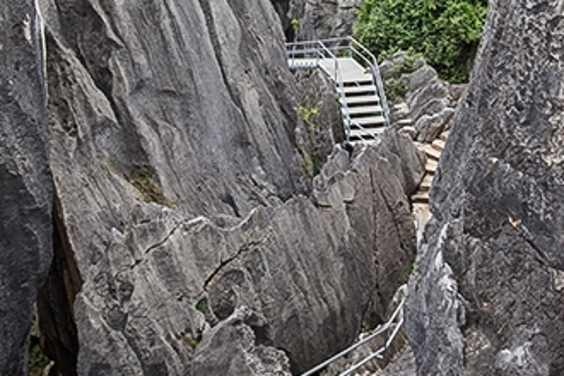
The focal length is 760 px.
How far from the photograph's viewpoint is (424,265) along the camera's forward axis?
530 centimetres

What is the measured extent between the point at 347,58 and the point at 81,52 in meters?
9.74

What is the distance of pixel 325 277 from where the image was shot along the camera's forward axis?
29.7 ft

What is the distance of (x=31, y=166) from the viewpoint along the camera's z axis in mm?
7011

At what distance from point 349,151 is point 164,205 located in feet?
19.4

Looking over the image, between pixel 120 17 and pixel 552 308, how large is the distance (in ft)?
22.4

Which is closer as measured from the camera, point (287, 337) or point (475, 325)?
point (475, 325)

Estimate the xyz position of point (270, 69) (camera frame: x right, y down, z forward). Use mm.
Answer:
(-177, -1955, 12276)

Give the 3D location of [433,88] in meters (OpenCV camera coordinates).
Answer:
(3.23, -2.15, 15.98)

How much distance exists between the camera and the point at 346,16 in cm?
2361

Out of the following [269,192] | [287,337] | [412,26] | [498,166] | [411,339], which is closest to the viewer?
[498,166]

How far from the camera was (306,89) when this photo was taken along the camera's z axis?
1381 centimetres

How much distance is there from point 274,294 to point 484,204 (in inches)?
163

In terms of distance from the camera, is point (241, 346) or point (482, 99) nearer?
point (482, 99)

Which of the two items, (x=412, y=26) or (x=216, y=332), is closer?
(x=216, y=332)

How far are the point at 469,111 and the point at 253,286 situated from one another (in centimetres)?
407

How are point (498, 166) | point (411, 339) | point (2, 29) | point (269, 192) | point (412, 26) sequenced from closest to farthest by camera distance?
point (498, 166) < point (411, 339) < point (2, 29) < point (269, 192) < point (412, 26)

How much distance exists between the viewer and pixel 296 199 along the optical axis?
355 inches

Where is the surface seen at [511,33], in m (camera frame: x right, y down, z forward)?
(1.35, -0.91, 4.36)

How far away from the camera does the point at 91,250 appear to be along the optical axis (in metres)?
8.14

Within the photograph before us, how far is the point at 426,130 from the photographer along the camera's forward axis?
14725 millimetres

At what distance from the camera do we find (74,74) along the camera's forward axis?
28.6 ft

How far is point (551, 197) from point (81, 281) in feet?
17.9
